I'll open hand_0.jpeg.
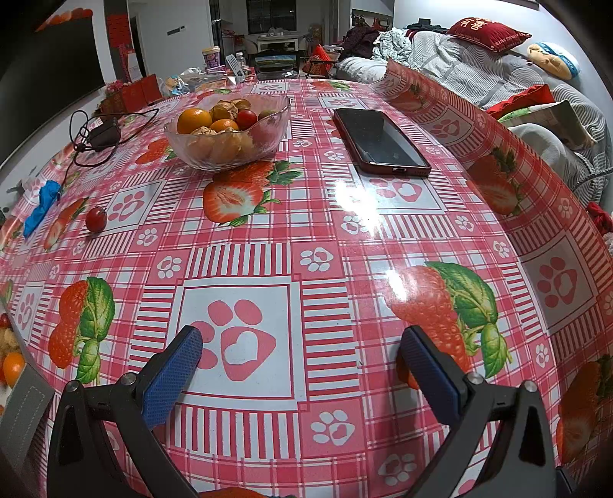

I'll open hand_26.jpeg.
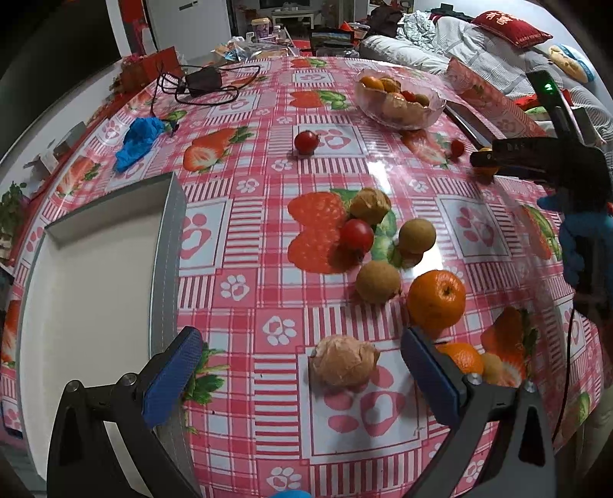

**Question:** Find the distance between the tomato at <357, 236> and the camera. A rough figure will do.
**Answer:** That's 144 millimeters.

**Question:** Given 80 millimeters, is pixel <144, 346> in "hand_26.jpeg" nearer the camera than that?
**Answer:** No.

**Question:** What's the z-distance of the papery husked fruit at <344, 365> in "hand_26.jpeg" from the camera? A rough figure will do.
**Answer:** Somewhere near 106 millimeters.

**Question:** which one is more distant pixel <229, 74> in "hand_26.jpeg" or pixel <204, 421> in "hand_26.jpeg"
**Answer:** Pixel <229, 74> in "hand_26.jpeg" is farther.

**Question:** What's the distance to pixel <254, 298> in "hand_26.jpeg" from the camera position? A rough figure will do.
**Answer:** Somewhere near 145 millimeters.

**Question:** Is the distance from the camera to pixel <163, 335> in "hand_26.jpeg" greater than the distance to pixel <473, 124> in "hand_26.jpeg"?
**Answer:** No.

